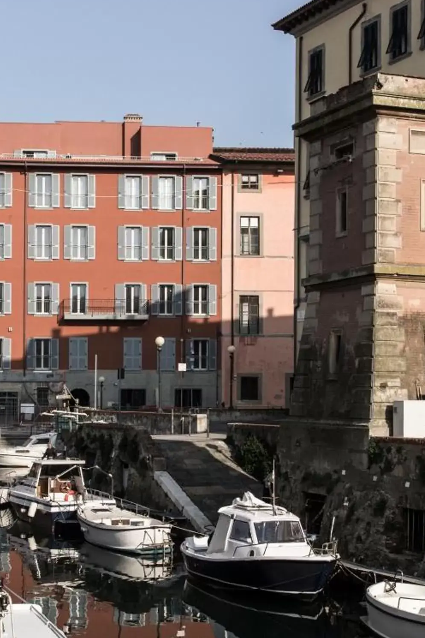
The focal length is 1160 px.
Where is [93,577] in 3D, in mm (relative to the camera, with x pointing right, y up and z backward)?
(-3317, -7178, -32021)

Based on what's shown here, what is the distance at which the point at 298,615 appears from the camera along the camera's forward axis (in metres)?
26.1

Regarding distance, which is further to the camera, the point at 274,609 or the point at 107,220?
the point at 107,220

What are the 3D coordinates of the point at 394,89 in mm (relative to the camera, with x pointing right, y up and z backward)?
(4503, 5677, -28999)

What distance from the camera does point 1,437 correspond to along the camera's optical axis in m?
60.0

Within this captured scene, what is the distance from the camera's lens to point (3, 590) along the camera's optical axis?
13861 millimetres

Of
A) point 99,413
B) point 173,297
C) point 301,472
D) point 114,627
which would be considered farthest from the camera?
point 173,297

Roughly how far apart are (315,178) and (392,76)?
438cm

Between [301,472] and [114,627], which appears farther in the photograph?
[301,472]

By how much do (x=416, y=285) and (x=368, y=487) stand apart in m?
5.19

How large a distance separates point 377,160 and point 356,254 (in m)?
2.47

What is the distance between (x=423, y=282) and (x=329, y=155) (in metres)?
4.41

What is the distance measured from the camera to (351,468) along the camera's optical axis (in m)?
28.5

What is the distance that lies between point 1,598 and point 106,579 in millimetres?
18707

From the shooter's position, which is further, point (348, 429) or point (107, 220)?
point (107, 220)

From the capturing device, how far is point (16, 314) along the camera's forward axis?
6463 centimetres

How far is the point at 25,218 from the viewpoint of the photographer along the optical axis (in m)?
65.2

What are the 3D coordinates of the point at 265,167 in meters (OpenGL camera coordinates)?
(3.01, 8.61, -66.31)

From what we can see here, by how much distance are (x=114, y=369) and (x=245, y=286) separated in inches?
345

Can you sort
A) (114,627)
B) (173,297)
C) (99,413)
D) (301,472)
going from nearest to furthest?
1. (114,627)
2. (301,472)
3. (99,413)
4. (173,297)

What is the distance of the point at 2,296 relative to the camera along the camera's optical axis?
65.0 m

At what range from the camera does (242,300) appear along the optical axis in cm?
6563

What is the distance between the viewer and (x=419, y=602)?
22061 mm
